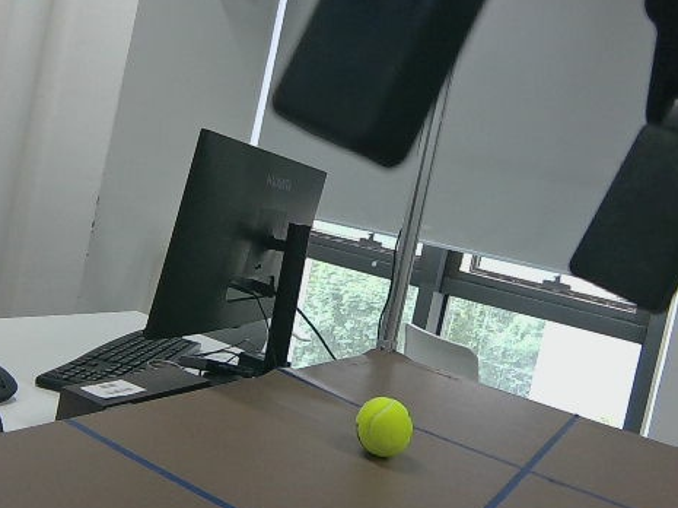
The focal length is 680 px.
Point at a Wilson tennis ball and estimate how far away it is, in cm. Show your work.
Position in the image: (384, 419)
Endpoints: (384, 397), (384, 457)
Size in pixels = 457 - 397 = 60 px
Real size ≈ 6.7 cm
Depth = focal length * real size / size in pixels = 680 * 6.7 / 60 = 75.9 cm
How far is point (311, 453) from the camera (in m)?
0.766
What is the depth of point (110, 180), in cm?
215.9
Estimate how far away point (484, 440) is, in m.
0.951
